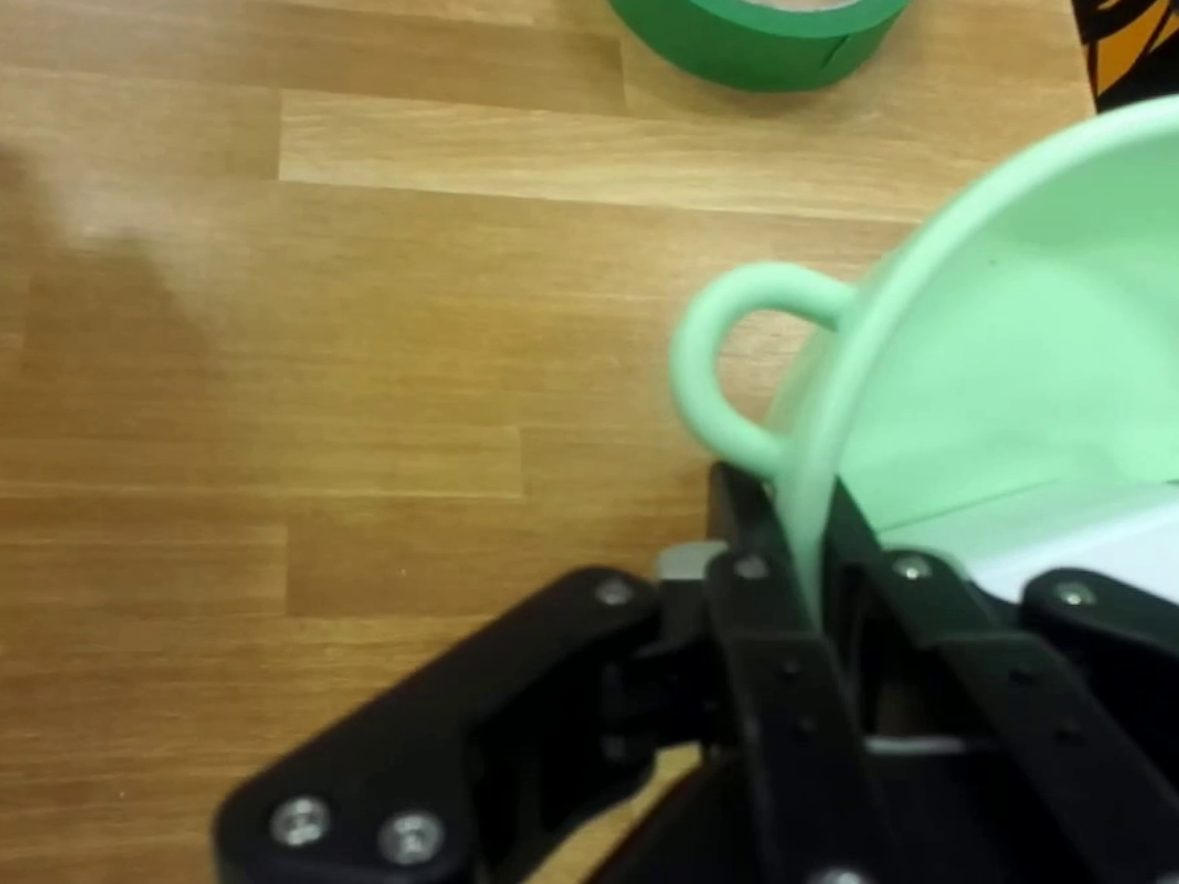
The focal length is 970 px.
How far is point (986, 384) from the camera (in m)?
0.190
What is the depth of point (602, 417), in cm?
24.3
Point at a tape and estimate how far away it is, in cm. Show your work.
Location: (744, 41)
Endpoints: (615, 11), (900, 11)
Span in pixels = 900 − 615 = 285 px
Real span ≈ 7.9 cm
Distance = focal length × real span ÷ span in pixels = 970 × 7.9 ÷ 285 = 26.9 cm
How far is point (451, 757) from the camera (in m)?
0.091
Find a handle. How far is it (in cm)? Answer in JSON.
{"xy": [768, 286], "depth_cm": 16.2}
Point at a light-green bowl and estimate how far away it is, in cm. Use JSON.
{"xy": [1162, 312], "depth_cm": 19.0}
